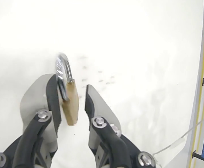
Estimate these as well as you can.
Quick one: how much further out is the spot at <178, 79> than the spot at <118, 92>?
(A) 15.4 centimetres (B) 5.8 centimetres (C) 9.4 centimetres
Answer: (A)
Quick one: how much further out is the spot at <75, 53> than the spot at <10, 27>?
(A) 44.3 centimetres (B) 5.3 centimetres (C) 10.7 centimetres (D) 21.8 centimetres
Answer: (B)
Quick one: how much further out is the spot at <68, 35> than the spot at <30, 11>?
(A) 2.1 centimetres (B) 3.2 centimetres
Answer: (B)
